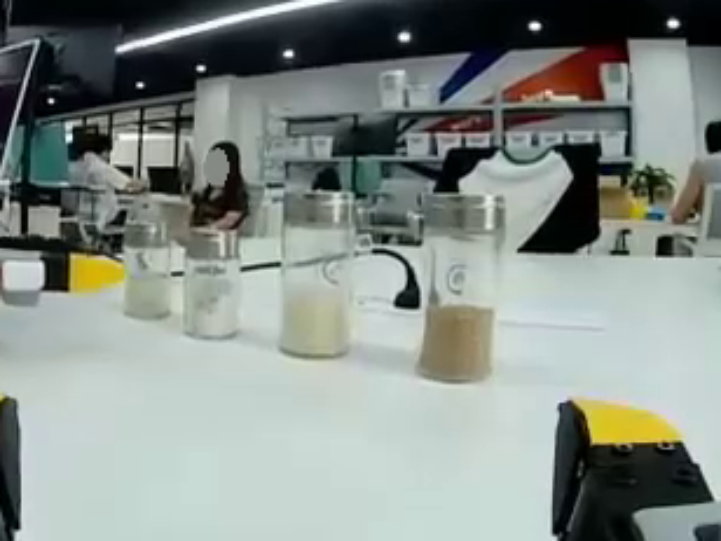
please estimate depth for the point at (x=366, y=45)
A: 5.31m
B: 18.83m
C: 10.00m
A
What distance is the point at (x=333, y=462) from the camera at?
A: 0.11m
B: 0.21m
B
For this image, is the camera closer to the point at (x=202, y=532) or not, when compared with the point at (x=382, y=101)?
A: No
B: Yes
B
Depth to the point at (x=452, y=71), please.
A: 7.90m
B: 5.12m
B
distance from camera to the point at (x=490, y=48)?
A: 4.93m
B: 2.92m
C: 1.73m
A
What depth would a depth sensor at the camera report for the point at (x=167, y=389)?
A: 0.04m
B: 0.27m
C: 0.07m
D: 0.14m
B
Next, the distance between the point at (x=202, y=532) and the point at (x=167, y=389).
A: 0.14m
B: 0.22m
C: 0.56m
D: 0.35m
A
